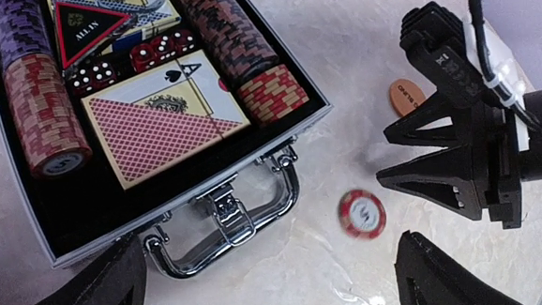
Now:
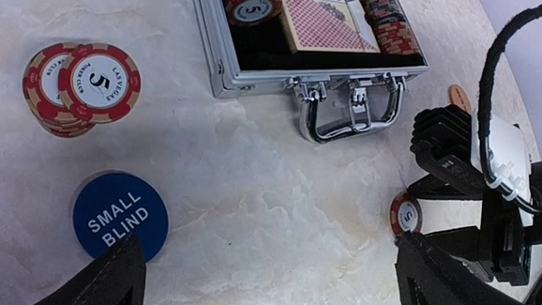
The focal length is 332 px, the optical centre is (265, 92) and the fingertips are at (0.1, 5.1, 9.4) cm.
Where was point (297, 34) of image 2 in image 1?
[120, 168]
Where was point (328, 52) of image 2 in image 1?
[167, 168]
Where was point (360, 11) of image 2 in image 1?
[211, 78]
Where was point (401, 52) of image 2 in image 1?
[275, 116]
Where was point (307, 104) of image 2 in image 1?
[149, 253]
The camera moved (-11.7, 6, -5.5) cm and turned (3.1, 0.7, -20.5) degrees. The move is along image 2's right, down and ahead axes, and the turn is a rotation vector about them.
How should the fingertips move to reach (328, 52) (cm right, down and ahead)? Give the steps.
In image 1: (167, 168)
Lens distortion: small
Corrected for the turn = (167, 168) rotated by (-3.1, -0.7, 20.5) degrees = (138, 146)
Parallax in x = 138 - 328 = -190 px
Pixels from centre = 138 - 265 = -127 px
Depth = (focal length × move right - pixels from centre × move ahead) / parallax = (332 × (-11.7) - (-127) × (-5.5)) / (-190) = (-3884.4 - 698.5) / (-190) = -4582.9 / (-190) = 24.1 cm
Right of the camera ≈ 4.7 cm
Down from the camera ≈ -3.0 cm
Offset = (right, down, depth) - fingertips = (4.7, -3.0, 24.1) - (0.1, 5.1, 9.4) = (4.6, -8.1, 14.7) cm
Between the fingers? no
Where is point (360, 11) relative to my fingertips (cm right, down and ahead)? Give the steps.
In image 1: (211, 78)
Lens distortion: small
Corrected for the turn = (211, 78) rotated by (-3.1, -0.7, 20.5) degrees = (212, 77)
Parallax in x = 212 - 360 = -148 px
Pixels from centre = 212 - 265 = -53 px
Depth = (focal length × move right - pixels from centre × move ahead) / parallax = (332 × (-11.7) - (-53) × (-5.5)) / (-148) = (-3884.4 - 291.5) / (-148) = -4175.9 / (-148) = 28.2 cm
Right of the camera ≈ 8.5 cm
Down from the camera ≈ -7.2 cm
Offset = (right, down, depth) - fingertips = (8.5, -7.2, 28.2) - (0.1, 5.1, 9.4) = (8.4, -12.3, 18.8) cm
Between the fingers? no
